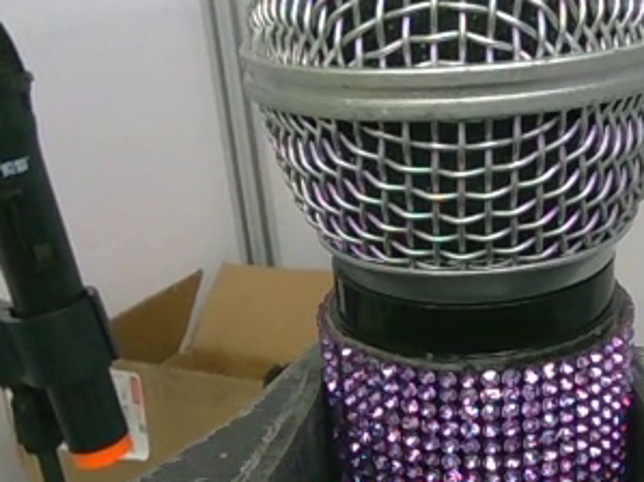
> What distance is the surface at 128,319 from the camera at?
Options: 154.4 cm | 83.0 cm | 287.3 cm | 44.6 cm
83.0 cm
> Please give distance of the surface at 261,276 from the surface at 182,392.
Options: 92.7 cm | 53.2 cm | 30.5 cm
30.5 cm
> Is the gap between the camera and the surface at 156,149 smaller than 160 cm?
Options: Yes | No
Yes
